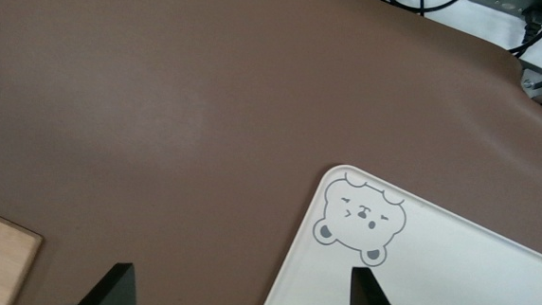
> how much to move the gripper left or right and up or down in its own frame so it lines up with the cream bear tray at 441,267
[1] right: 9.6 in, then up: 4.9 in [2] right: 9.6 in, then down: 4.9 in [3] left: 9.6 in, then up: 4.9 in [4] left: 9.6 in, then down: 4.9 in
2
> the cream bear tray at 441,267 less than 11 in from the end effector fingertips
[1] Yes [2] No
2
